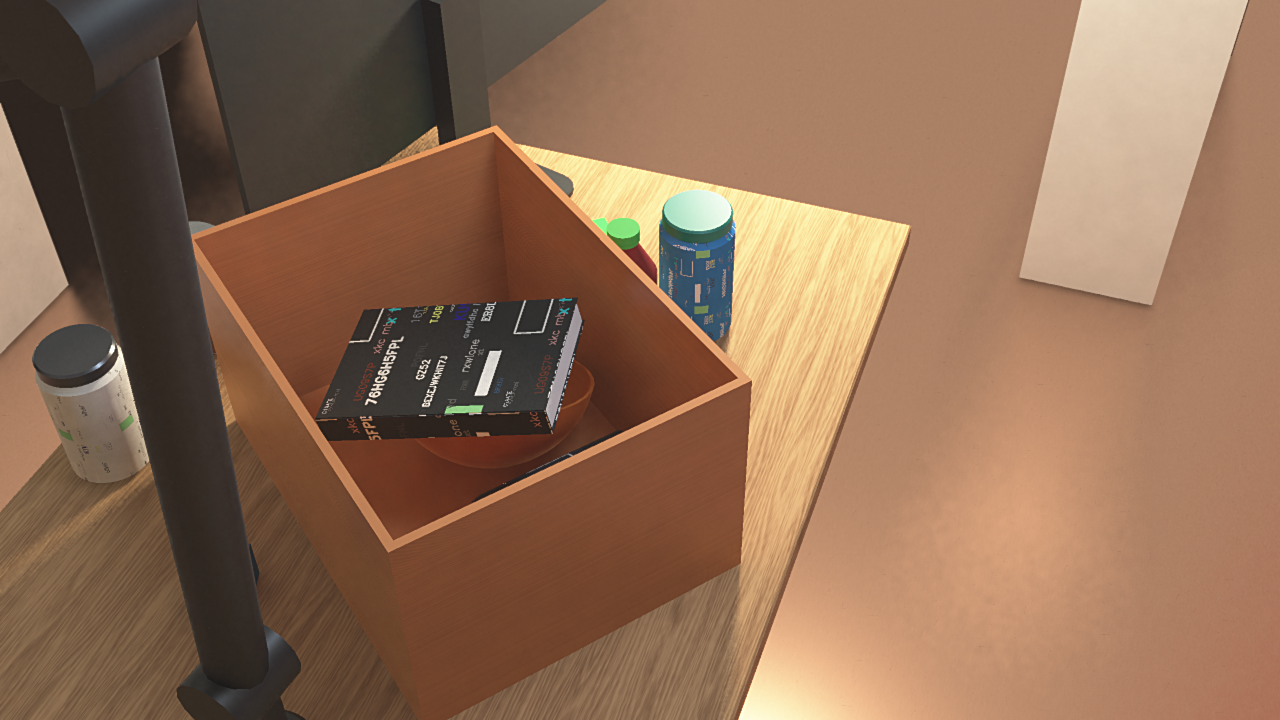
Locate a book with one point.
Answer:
(453,371)

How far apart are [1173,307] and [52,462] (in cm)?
205.9

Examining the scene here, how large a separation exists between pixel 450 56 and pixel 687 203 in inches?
11.01

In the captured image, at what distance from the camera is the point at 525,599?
108.1 cm

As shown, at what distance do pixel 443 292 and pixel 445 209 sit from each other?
0.097 m

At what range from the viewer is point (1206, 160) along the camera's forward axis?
118.46 inches

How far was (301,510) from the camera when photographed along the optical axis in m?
1.220

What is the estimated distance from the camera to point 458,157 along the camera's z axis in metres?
1.307

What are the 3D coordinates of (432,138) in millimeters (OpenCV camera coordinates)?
(-244, -260, 1686)

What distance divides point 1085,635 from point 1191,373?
2.103 feet

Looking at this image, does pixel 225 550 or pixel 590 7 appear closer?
pixel 225 550

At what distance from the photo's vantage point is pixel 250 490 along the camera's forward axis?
1.292 m

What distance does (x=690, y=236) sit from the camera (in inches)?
52.26

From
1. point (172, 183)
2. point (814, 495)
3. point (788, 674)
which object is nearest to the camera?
point (172, 183)

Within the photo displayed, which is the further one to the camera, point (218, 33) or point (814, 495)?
point (814, 495)

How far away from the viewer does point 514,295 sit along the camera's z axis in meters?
1.436

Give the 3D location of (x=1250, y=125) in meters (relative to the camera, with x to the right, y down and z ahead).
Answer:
(1.320, -0.507, 3.099)

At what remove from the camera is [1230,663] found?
2108mm
